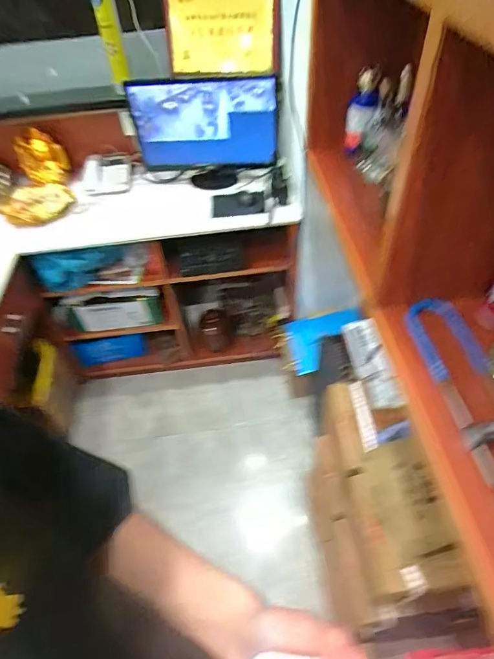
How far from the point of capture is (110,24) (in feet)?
4.548

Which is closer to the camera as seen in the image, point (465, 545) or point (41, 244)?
point (465, 545)

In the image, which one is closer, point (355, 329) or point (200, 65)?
point (355, 329)

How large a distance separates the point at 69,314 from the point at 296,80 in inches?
47.60

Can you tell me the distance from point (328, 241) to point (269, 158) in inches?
14.66

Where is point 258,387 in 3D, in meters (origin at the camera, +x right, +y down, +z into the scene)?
(0.053, 0.269, 1.911)

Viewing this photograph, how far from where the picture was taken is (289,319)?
6.296ft

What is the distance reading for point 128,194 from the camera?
157.6 cm

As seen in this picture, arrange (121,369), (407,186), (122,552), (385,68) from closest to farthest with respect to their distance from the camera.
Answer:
(122,552), (407,186), (385,68), (121,369)

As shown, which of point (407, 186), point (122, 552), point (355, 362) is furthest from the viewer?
point (355, 362)

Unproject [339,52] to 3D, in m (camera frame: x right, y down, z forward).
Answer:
(0.251, -0.749, 1.115)

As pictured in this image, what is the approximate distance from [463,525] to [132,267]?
133.7 cm

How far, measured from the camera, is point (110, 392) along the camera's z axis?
197.9cm

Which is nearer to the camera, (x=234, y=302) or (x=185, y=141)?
(x=185, y=141)

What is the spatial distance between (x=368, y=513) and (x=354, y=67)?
3.725 feet

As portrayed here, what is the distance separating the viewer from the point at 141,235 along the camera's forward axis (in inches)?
56.09

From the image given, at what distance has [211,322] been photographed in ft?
6.208

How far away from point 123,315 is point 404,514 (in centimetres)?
132.8

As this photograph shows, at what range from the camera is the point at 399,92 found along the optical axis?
3.186 feet

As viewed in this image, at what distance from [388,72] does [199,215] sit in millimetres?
742

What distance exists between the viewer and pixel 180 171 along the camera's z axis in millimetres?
1620

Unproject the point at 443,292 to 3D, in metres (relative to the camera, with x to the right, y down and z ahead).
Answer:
(0.365, -0.068, 0.766)

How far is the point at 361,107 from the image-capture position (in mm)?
1029
